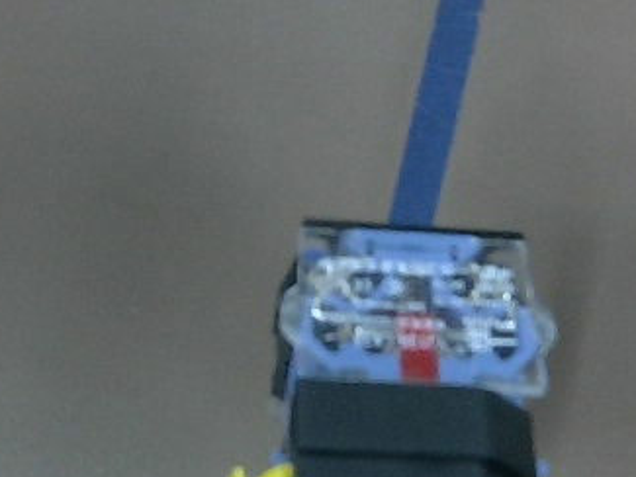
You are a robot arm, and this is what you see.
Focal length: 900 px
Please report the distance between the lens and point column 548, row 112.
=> Roughly 0.200 m from the viewpoint.
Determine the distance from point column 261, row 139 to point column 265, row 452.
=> They're about 0.071 m apart.
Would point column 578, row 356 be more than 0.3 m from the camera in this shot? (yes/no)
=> no
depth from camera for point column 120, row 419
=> That's 0.208 m.
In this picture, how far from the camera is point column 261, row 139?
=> Roughly 0.208 m from the viewpoint.
